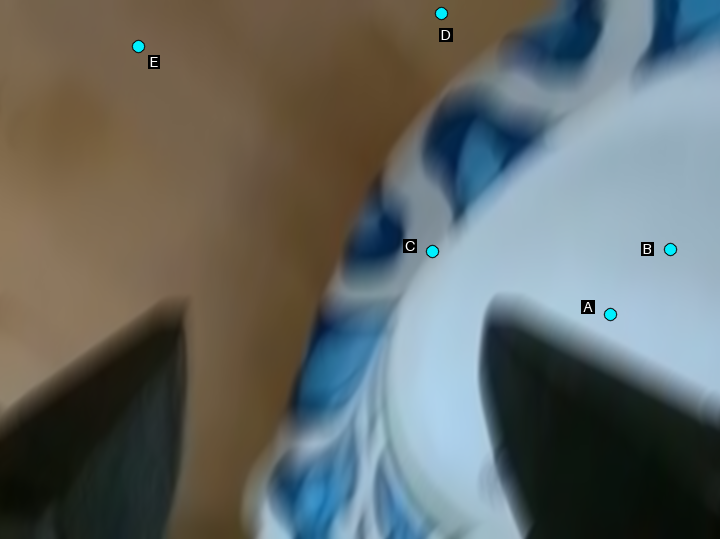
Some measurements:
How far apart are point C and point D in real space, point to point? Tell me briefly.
Somewhere around 5.6 cm.
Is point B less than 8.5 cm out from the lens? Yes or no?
No.
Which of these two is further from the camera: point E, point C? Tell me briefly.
point E
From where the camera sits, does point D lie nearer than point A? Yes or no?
Yes.
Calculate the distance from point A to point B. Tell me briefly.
Roughly 1.9 cm.
